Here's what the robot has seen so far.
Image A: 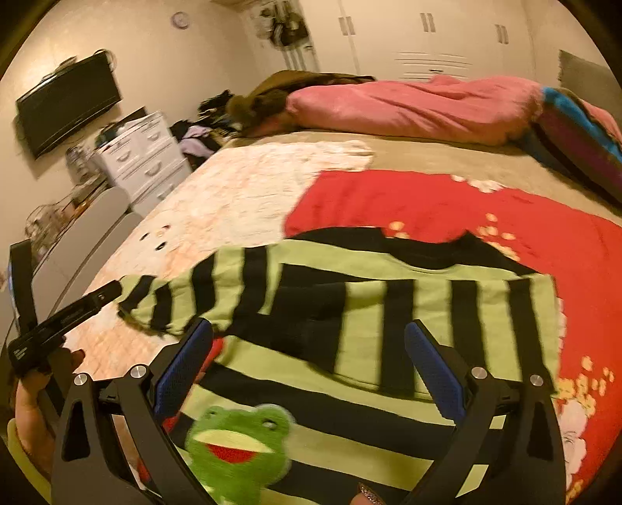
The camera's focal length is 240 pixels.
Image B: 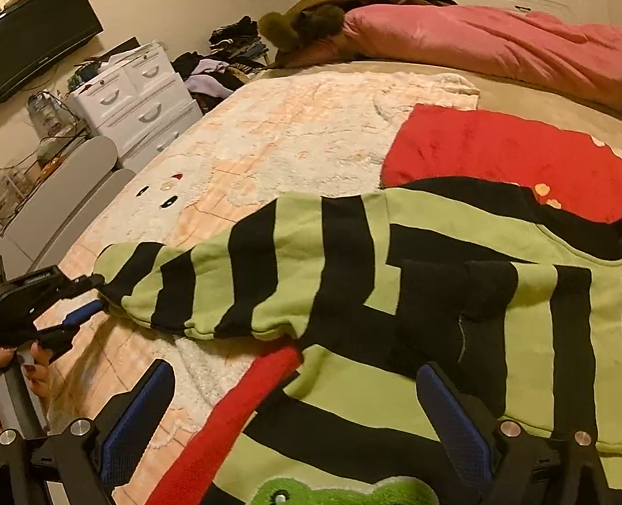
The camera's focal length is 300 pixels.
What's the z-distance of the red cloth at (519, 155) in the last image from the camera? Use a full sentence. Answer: The image puts the red cloth at (519, 155) in the last image at a depth of 28.6 centimetres.
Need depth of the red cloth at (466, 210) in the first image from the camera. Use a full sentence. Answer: Along the camera's viewing axis, the red cloth at (466, 210) in the first image is 33.9 centimetres out.
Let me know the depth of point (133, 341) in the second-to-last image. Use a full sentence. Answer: Judging by eye, point (133, 341) in the second-to-last image is 31.7 centimetres from the camera.
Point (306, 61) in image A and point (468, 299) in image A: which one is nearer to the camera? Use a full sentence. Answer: The nearer to the camera, of point (306, 61) in image A and point (468, 299) in image A, is point (468, 299) in image A.
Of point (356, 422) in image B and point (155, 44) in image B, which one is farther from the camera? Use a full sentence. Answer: Comparing point (155, 44) in image B with point (356, 422) in image B, the object at greater depth is point (155, 44) in image B.
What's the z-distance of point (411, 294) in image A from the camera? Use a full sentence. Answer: The image puts point (411, 294) in image A at a depth of 26.1 centimetres.
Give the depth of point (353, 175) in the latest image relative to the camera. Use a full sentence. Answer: The distance from the camera to point (353, 175) in the latest image is 35.2 centimetres.
